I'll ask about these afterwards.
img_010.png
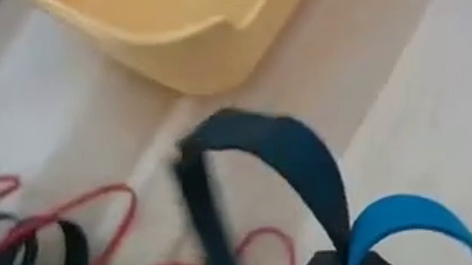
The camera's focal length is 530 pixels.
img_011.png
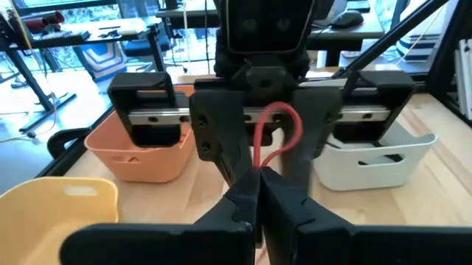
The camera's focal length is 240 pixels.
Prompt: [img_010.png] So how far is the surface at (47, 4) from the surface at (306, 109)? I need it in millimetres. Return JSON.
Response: {"value_mm": 125}

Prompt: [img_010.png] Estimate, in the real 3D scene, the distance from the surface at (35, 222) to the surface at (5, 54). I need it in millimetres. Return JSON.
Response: {"value_mm": 121}

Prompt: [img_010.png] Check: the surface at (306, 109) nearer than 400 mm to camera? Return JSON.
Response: {"value": true}

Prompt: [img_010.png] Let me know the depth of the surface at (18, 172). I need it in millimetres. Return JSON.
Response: {"value_mm": 293}

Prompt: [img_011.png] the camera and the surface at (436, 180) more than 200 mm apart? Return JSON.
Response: {"value": true}

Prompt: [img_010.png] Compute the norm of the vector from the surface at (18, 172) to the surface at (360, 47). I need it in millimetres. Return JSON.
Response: {"value_mm": 191}

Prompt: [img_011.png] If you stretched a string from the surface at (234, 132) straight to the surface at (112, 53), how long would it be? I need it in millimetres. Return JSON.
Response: {"value_mm": 3473}

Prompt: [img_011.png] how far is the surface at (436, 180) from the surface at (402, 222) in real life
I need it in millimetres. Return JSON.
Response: {"value_mm": 98}

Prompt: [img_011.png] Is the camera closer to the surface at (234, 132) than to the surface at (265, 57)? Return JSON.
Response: {"value": true}

